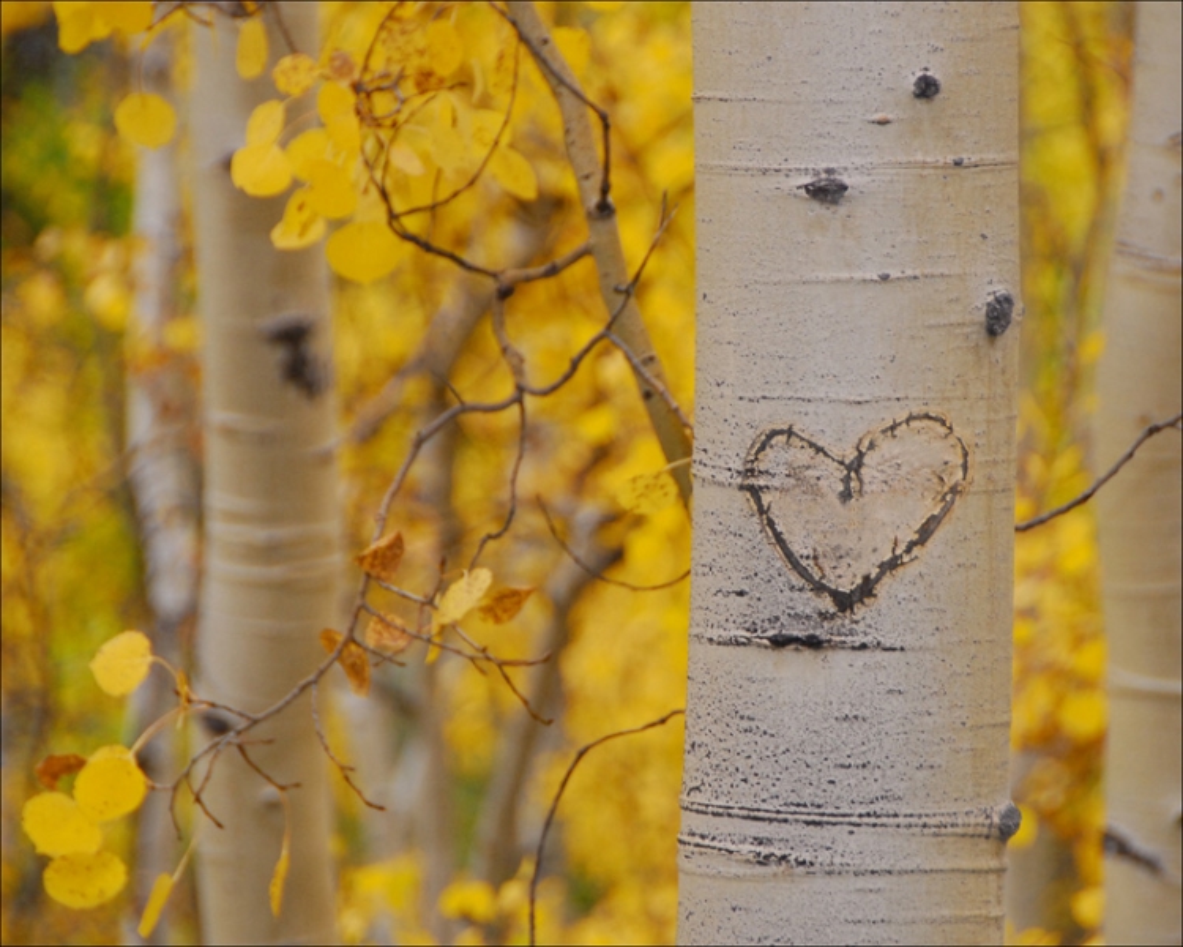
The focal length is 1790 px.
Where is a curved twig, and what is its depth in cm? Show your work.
Position in the image: (559, 794)
Opposite edges: (530, 946), (679, 709)
Size in pixels = √((679 − 530)² + (946 − 709)²) = 280 px
Actual size ≈ 19.8 cm
Distance = focal length × actual size / size in pixels = 1790 × 19.8 / 280 = 126.6 cm
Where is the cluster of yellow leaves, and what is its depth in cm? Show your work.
Position in the image: (90, 793)
Opposite edges: (65, 903), (128, 632)
Size in pixels = √((128 − 65)² + (903 − 632)²) = 278 px
Actual size ≈ 20.3 cm
Distance = focal length × actual size / size in pixels = 1790 × 20.3 / 278 = 130.7 cm
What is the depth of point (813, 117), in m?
1.04
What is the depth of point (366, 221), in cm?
135.3
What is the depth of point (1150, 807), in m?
1.77
